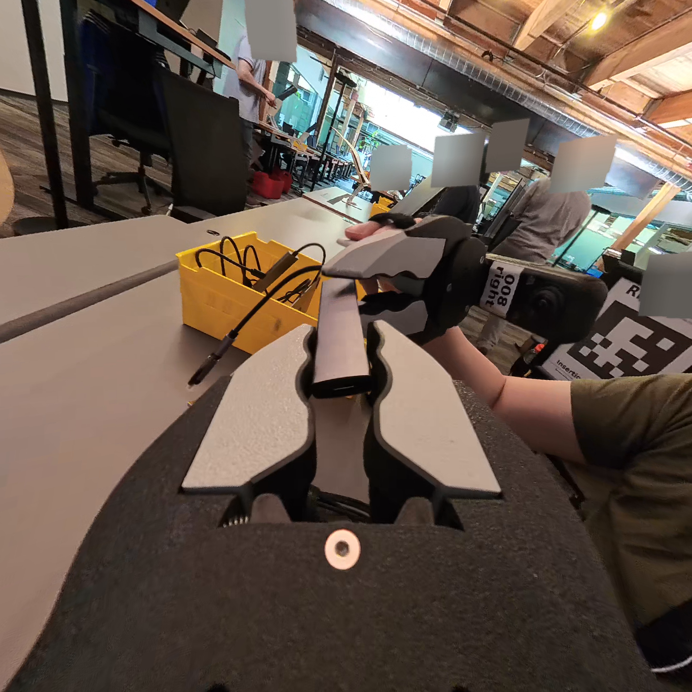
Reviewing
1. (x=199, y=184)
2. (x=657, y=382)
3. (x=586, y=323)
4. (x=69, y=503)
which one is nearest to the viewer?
(x=586, y=323)

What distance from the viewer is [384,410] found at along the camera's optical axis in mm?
82

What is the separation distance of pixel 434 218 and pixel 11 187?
0.33 metres

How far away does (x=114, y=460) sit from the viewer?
0.24 meters

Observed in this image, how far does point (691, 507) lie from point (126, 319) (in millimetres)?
646

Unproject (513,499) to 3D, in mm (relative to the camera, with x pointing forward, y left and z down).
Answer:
(61, -35, 32)

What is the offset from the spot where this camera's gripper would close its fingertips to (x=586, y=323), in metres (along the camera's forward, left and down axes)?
(0.037, -0.151, -0.005)

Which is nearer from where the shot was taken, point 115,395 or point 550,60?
point 115,395

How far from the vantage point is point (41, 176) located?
7.086 ft

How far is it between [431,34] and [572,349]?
5.75m

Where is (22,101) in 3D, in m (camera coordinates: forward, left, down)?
(3.500, 3.904, -2.944)

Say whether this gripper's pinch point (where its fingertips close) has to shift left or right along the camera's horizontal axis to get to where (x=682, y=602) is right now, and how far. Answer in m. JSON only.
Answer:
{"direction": "right", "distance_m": 0.287}

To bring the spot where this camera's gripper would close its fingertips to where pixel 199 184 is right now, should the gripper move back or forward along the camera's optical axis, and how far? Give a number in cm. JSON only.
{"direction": "forward", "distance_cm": 103.9}

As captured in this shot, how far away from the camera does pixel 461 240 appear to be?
20.9 cm

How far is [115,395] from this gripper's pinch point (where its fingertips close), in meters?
0.28

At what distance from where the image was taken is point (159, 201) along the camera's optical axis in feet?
8.53

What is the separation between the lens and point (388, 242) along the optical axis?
0.556 feet

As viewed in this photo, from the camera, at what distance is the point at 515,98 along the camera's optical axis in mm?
4527

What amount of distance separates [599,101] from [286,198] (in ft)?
15.98

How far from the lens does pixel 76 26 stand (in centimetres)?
155.7

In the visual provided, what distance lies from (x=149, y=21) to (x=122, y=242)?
6.737 feet

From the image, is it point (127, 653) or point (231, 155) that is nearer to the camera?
point (127, 653)

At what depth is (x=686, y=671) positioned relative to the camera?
0.23m

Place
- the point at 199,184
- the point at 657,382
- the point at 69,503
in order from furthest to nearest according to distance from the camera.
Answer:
the point at 199,184
the point at 657,382
the point at 69,503

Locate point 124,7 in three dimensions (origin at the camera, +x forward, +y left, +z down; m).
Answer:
(1.546, 1.180, -1.803)

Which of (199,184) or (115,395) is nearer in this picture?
(115,395)

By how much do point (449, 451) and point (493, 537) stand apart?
0.064ft
